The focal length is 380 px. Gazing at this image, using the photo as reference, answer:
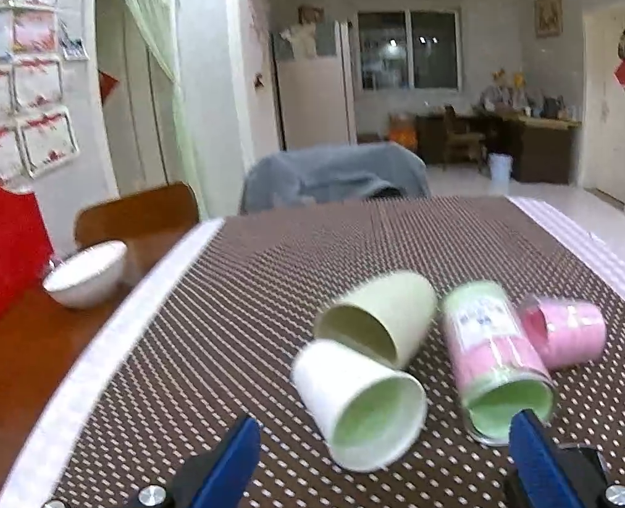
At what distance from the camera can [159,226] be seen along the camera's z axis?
97.5 centimetres

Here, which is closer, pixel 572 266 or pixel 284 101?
pixel 572 266

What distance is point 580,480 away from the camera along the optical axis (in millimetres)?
60

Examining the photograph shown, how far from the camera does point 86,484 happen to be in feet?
0.76

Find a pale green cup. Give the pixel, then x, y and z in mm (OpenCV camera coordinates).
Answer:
(380, 317), at (47, 44, 262)

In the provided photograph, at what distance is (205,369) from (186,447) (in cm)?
9.9

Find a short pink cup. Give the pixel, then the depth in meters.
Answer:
[569,334], 0.245 meters

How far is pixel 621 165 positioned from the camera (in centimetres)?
281.5

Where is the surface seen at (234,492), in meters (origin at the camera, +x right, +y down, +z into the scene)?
(-0.024, 0.063, 0.087)

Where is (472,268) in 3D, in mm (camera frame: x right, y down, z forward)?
(204, 15, 459)

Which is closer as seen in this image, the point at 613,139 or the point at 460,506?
the point at 460,506

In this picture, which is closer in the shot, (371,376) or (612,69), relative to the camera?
(371,376)

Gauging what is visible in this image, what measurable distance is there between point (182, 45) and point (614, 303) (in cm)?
252.3

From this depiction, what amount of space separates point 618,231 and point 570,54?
2.26m

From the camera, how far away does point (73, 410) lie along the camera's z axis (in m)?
0.32

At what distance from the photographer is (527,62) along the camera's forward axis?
4.02 m

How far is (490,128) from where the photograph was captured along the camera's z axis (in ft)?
13.72

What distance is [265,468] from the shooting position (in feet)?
0.77

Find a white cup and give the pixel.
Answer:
(361,403)

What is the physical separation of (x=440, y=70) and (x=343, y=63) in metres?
1.75
